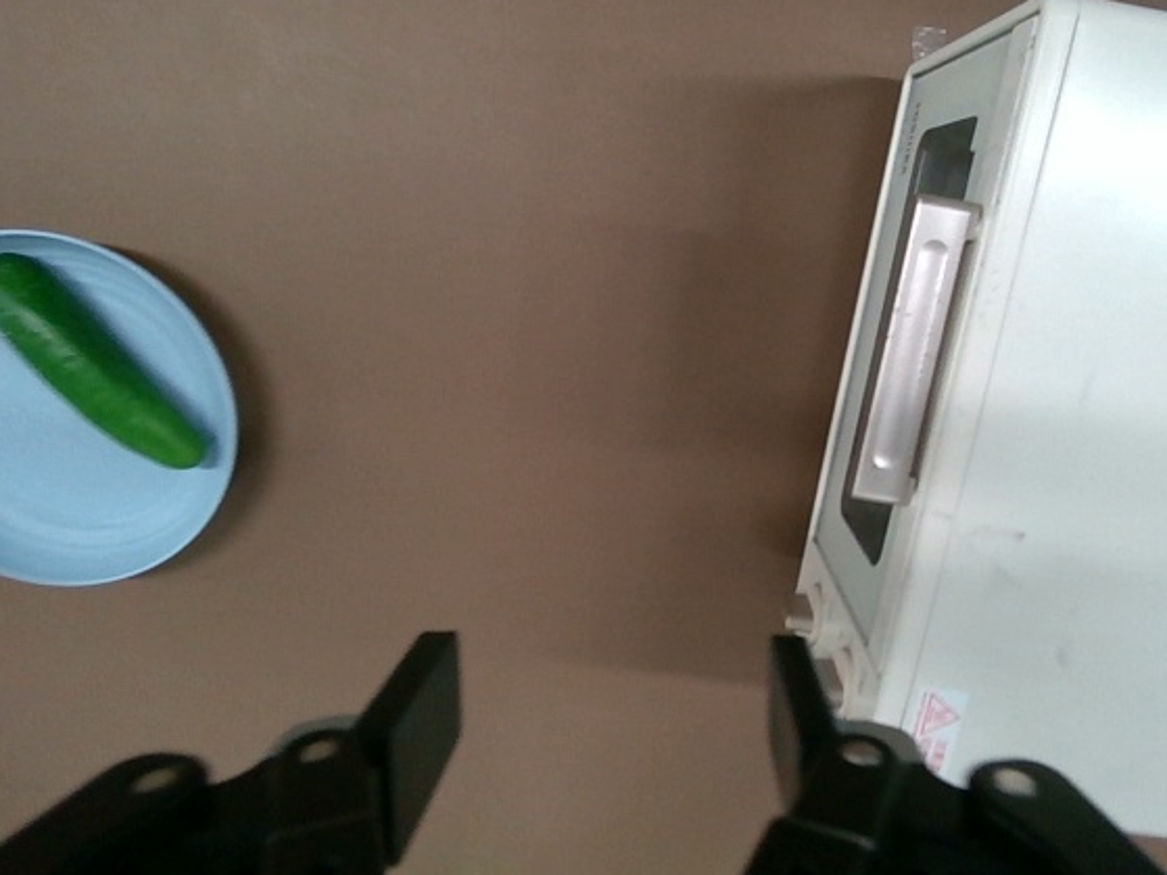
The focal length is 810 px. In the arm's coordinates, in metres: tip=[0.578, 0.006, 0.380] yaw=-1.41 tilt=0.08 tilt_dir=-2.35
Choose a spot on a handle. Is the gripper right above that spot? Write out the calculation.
Handle: at (944, 222)
Going straight down, the gripper lands at: (637, 349)
Error right in the picture ≈ 0.131 m
Error up in the picture ≈ 0.079 m
Picture right, in the arm's axes = (cos(yaw), sin(yaw)) = (cos(-1.41), sin(-1.41)) = (0.160, -0.987)
Picture up, in the arm's axes = (-sin(yaw), cos(yaw)) = (0.987, 0.160)
Move = error right × picture right + error up × picture up = 0.131 × (0.160, -0.987) + 0.079 × (0.987, 0.160) = (0.099, -0.117) m
New position = tip + move = (0.578, 0.006) + (0.099, -0.117) = (0.677, -0.111) m
Distance to move = √(0.099² + (-0.117)²) = 0.153 m
Lined up (within 0.02 m)? 0.153 ≥ 0.02, so no
